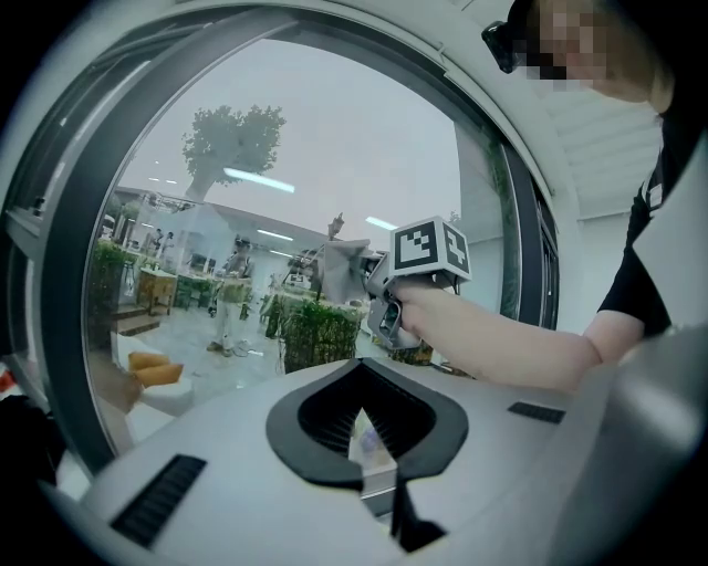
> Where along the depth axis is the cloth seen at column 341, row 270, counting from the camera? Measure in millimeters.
298 millimeters
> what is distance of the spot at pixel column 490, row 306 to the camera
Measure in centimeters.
78.2 centimeters
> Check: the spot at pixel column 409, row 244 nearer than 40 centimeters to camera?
Yes
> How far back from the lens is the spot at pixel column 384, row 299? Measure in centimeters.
21.3 centimeters
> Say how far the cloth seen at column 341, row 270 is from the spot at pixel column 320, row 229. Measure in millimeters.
375 millimeters
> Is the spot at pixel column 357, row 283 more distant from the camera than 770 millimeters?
No
